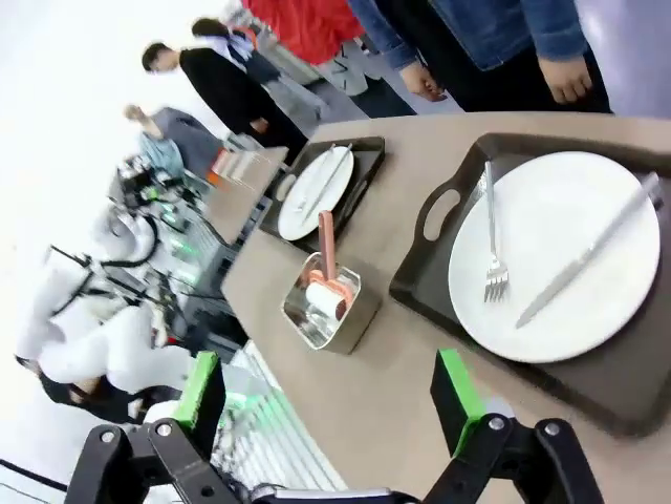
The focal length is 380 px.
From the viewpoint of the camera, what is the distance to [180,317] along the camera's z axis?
2001 mm

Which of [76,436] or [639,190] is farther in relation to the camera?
[76,436]

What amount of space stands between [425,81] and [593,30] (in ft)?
4.630

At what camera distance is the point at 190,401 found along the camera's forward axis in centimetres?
10.4

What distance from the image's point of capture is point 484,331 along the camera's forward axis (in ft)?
1.261

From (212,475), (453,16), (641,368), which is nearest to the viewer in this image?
(212,475)

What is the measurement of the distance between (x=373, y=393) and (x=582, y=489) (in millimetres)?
440

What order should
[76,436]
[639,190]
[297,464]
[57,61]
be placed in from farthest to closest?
1. [57,61]
2. [76,436]
3. [297,464]
4. [639,190]

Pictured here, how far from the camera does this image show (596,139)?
1.267 ft

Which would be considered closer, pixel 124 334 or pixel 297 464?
pixel 297 464

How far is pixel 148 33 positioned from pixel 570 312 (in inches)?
183.62

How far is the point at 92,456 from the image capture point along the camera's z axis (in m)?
0.073

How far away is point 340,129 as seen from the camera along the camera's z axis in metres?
0.994

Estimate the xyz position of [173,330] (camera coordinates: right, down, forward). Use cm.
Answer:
(-94.2, 41.3, 202.5)

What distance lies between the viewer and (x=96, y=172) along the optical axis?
367.0 centimetres

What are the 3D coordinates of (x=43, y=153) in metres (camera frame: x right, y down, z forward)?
(-3.312, -1.179, 3.250)

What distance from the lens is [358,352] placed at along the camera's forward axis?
0.545m

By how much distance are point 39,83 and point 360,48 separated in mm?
3763

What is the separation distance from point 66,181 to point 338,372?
4403 millimetres

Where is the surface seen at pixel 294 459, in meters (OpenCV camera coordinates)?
(-0.093, 0.436, 0.743)

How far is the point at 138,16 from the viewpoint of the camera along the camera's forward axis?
3250 millimetres

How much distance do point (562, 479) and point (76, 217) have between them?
4.802 metres

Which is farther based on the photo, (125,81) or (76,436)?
(125,81)
